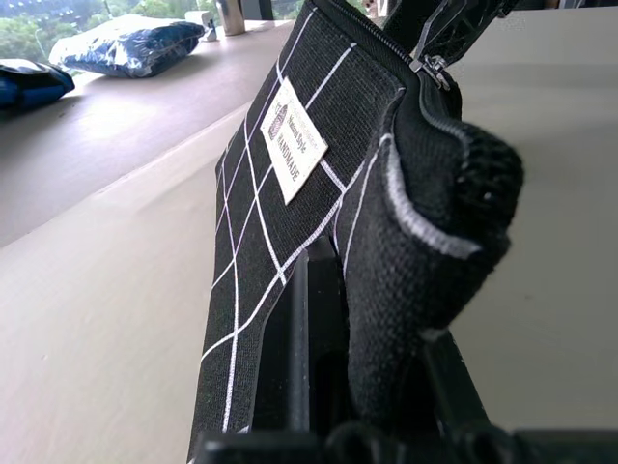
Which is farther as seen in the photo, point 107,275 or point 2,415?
point 107,275

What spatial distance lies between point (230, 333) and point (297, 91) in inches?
3.70

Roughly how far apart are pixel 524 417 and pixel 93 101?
0.491 m

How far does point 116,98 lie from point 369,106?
426 mm

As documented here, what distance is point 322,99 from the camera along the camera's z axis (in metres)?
0.127

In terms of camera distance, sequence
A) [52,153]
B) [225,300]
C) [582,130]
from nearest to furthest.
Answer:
[225,300] < [582,130] < [52,153]

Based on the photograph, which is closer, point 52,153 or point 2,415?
point 2,415

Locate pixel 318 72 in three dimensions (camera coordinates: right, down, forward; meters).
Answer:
(0.004, -0.057, 0.131)

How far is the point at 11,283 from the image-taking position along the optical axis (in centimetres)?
17.8

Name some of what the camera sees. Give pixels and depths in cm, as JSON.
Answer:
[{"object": "small white label", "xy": [294, 138], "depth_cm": 14.0}]

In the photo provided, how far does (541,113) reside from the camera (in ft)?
0.866

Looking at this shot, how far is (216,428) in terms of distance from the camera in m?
0.109

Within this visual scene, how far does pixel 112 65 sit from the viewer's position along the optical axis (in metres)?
0.487

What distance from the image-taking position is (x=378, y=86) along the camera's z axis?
9.8 centimetres

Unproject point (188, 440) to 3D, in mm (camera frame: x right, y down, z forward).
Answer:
(-36, 62, 113)

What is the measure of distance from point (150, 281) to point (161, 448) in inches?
3.08

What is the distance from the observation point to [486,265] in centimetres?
4.9

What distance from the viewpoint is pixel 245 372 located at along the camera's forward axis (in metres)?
0.115
